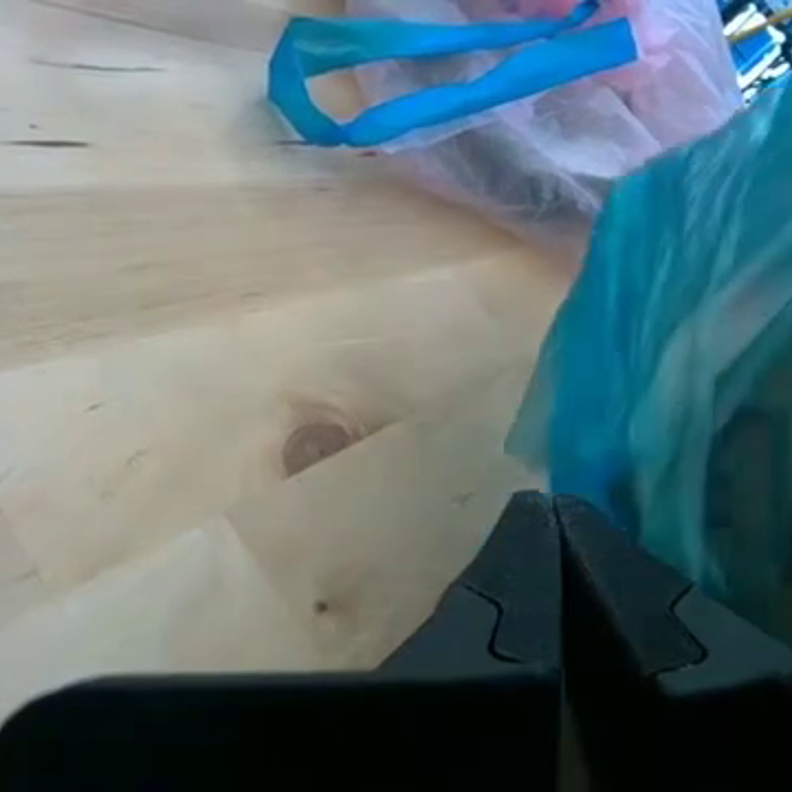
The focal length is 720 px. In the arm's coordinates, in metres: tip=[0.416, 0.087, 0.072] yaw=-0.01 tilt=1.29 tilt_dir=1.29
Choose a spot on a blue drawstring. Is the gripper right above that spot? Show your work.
Blue drawstring: at (498, 86)
Going straight down, the gripper lands at: (303, 689)
Offset right in the picture: about -0.004 m
Offset up in the picture: about 0.207 m
Picture right, in the arm's axes = (cos(yaw), sin(yaw)) = (cos(-0.01), sin(-0.01)) = (1.000, -0.010)
Picture up, in the arm's axes = (-sin(yaw), cos(yaw)) = (0.010, 1.000)
Move = offset right * picture right + offset up * picture up = -0.004 * (1.000, -0.010) + 0.207 * (0.010, 1.000) = (-0.002, 0.207) m
New position = tip + move = (0.416, 0.087) + (-0.002, 0.207) = (0.414, 0.294) m
Length of the move = sqrt((-0.002)^2 + 0.207^2) = 0.207 m
Lined up (within 0.02 m)? 0.207 >= 0.02, so no
